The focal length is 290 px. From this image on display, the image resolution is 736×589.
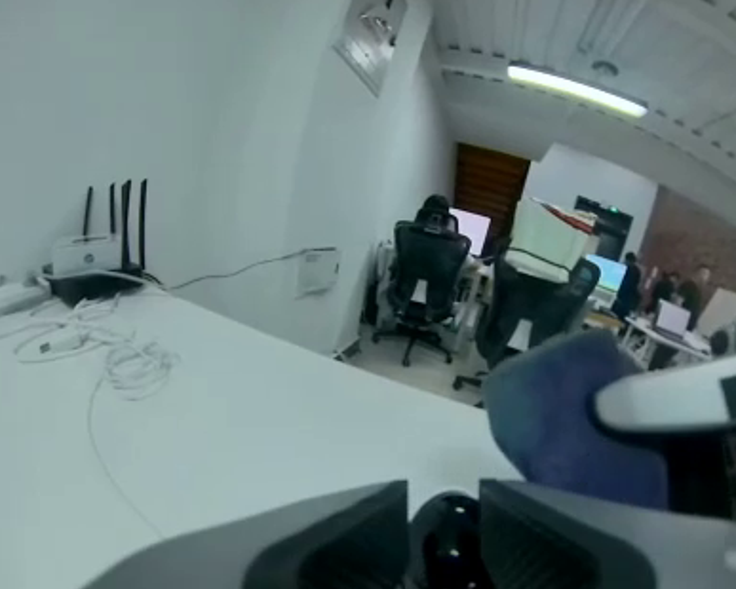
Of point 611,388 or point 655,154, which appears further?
point 655,154

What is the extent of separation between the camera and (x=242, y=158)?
0.986m

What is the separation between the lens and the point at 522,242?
1.095 m

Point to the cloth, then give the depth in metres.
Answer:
[573, 422], 0.100 metres

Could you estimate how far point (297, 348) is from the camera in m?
0.457

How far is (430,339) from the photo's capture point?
232.7 centimetres

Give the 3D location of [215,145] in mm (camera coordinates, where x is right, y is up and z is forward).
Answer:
(-499, 484, 880)

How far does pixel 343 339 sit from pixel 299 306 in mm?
576

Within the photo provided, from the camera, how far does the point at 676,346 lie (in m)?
1.294

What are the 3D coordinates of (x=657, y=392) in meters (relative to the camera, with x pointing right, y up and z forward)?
(0.119, -0.037, 0.077)

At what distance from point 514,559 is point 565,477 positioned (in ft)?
0.185

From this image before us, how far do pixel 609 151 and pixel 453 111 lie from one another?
199.5 centimetres

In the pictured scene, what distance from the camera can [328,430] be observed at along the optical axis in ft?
0.960

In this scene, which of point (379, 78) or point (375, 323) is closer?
point (379, 78)

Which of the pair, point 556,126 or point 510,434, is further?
point 556,126

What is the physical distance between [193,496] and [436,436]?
0.253m

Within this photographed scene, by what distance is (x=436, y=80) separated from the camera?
2.644 metres

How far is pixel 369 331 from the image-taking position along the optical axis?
7.966 feet
